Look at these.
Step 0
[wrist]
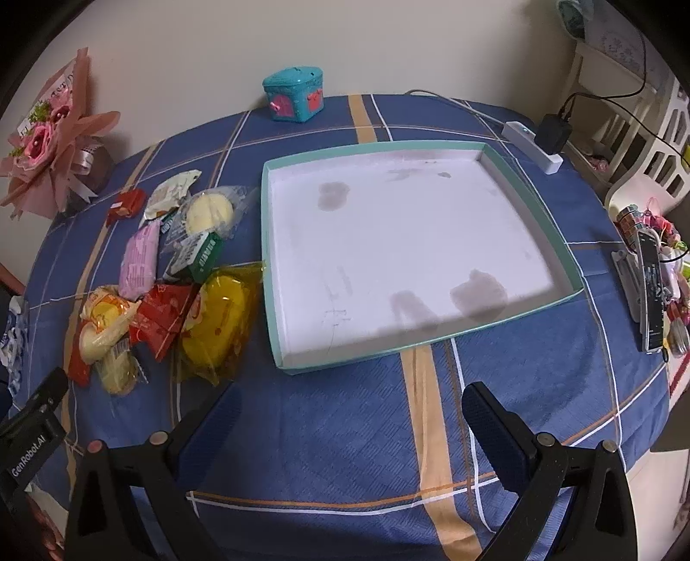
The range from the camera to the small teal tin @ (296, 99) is 31.0 cm.
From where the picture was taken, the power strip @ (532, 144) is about 29.9 cm away.
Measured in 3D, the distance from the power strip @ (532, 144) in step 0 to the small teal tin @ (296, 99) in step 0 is 38.6 cm.
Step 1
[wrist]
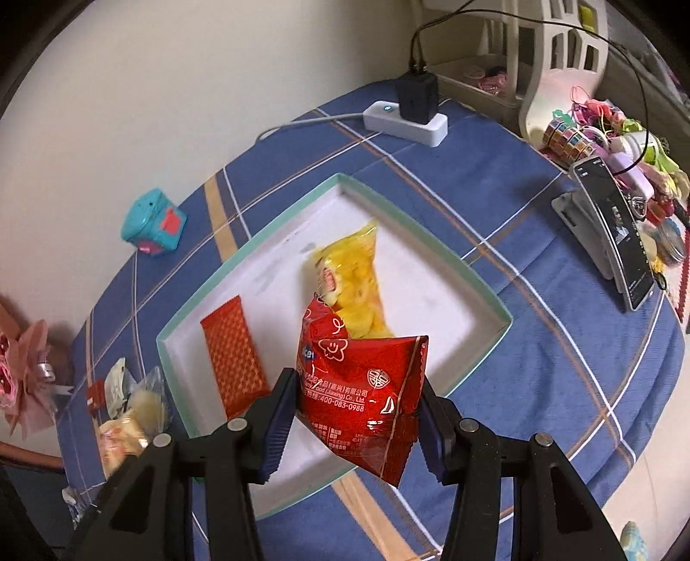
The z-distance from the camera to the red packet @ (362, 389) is 9.6 cm.
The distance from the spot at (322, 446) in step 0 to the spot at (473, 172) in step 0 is 35.1 cm.
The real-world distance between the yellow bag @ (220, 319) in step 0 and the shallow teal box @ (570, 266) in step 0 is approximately 32.9 cm.
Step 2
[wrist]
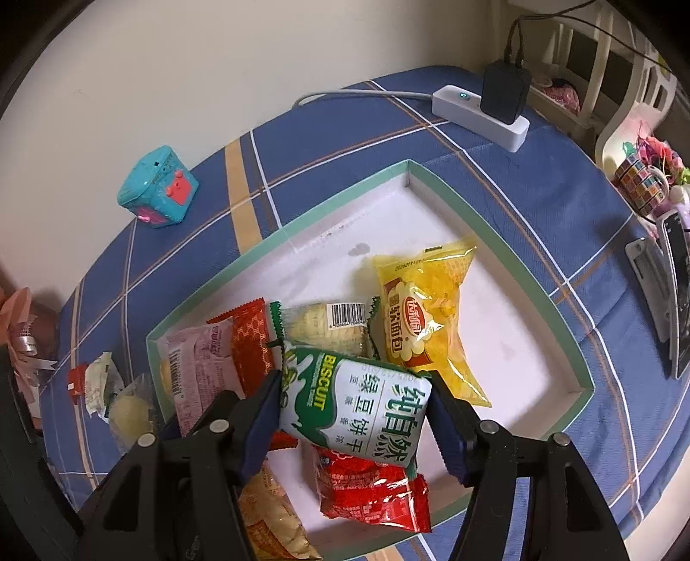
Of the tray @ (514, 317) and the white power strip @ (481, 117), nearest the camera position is the tray.
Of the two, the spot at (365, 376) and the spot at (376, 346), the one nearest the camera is the spot at (365, 376).
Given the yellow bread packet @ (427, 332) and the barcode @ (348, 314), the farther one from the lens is the barcode.
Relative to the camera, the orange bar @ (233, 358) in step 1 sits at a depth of 24.0 cm.
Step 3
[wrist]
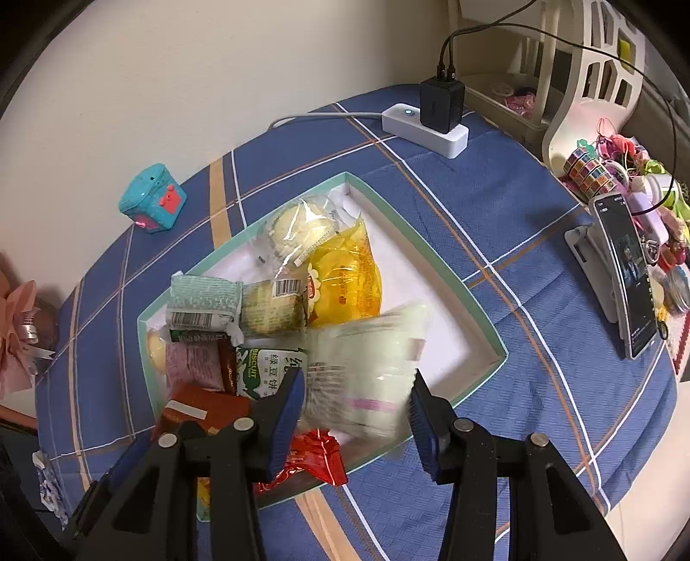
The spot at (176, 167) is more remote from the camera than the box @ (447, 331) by 14.4 cm.
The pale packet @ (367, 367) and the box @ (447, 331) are 12.5 cm apart.
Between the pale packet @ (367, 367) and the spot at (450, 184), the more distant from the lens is the spot at (450, 184).
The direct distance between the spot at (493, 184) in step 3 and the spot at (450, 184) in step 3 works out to 5.6 cm.
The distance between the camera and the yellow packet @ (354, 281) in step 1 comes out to 19.9 cm.
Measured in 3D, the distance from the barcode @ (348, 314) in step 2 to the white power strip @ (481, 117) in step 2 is 25.8 cm.
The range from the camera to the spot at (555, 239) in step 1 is 21.2 cm.
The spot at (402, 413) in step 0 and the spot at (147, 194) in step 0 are 45.9 cm apart.
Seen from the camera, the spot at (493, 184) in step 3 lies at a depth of 25.3 cm.
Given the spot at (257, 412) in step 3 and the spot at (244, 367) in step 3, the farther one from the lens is the spot at (244, 367) in step 3.
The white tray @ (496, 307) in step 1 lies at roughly 18.7 cm from the camera.
